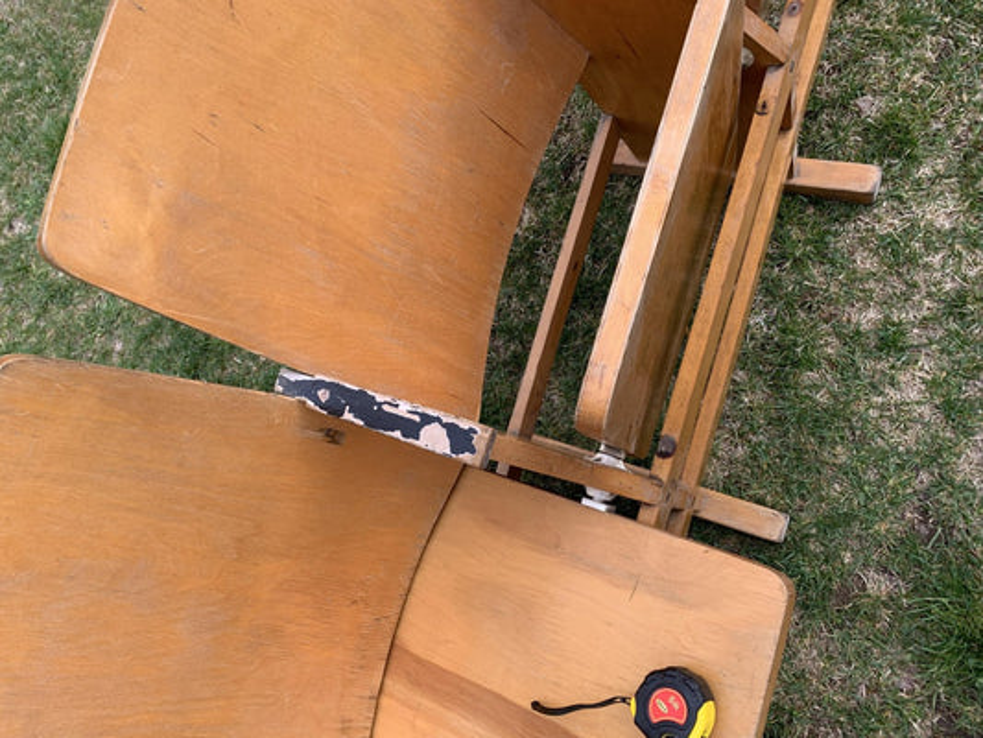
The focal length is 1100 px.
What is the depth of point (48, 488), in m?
0.86
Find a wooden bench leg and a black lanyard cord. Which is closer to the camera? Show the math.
Wooden bench leg: at (836, 179), depth ~ 134.9 cm
Black lanyard cord: at (578, 707), depth ~ 98.7 cm
Comparison: 98.7 < 134.9
Answer: black lanyard cord
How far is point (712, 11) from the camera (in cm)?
84.8
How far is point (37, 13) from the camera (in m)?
1.80
